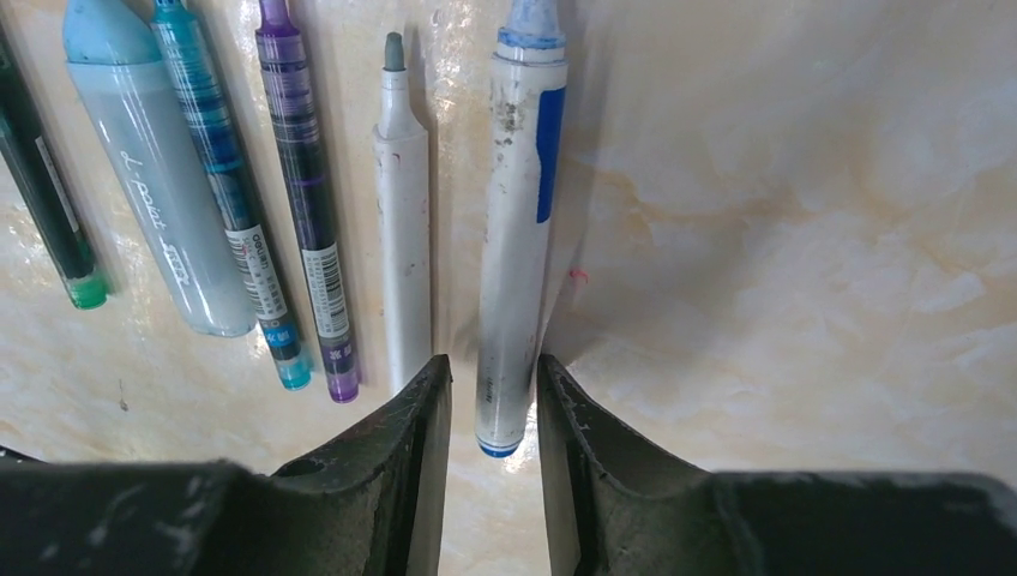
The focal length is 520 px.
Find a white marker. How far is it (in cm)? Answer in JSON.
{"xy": [531, 66], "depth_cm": 9.6}
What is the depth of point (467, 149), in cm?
11.9
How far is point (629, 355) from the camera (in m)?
0.142
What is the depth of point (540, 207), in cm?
11.3
